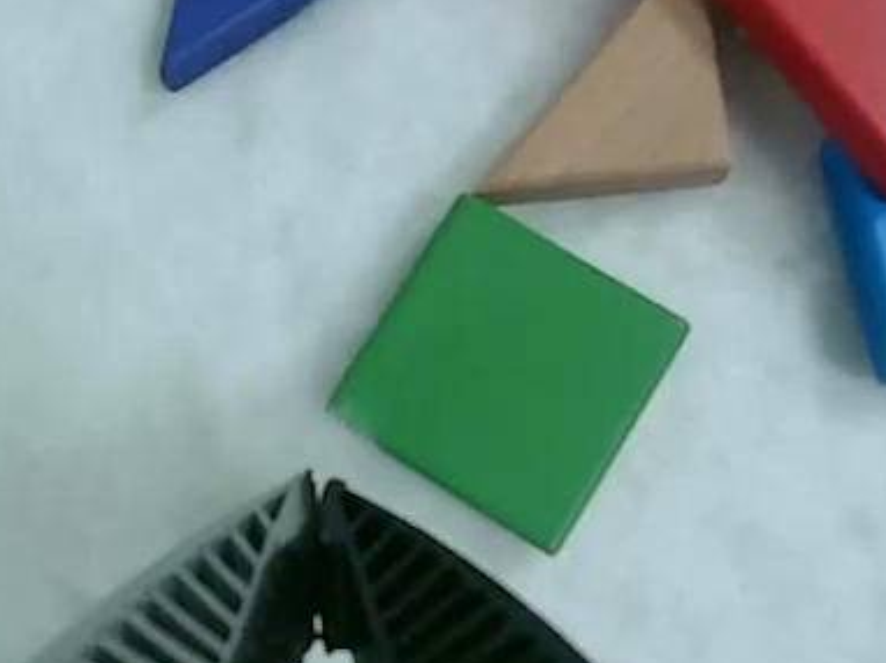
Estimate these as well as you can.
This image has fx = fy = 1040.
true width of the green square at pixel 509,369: 3.3 cm
